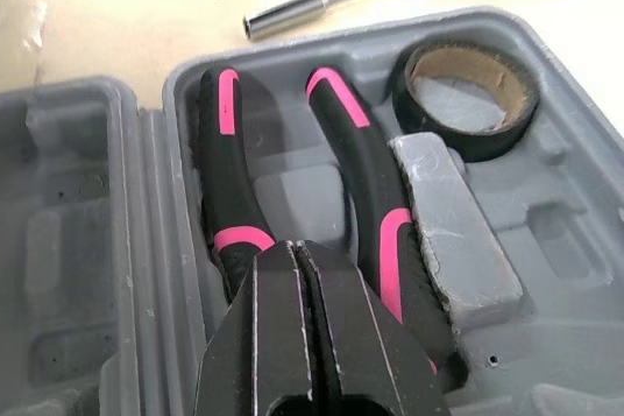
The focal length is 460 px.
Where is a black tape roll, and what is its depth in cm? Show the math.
Location: (486, 67)
Endpoints: (402, 67), (527, 126)
Size in pixels = √((527 - 402)² + (126 - 67)²) = 138 px
Actual size ≈ 3.8 cm
Distance from the camera = focal length × actual size / size in pixels = 460 × 3.8 / 138 = 12.7 cm
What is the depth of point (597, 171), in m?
0.114
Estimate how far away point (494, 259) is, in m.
0.105
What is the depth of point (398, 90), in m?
0.134
